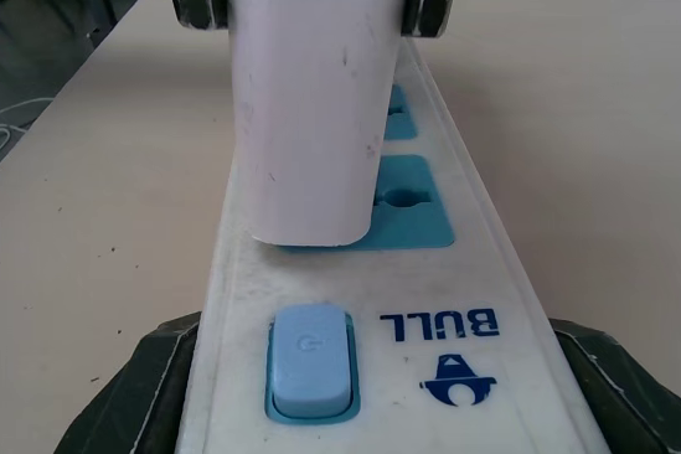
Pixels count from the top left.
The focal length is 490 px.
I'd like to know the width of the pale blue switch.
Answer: roughly 1.2 cm
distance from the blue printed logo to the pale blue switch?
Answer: roughly 2.3 cm
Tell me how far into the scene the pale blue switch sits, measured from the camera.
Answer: roughly 6.9 cm
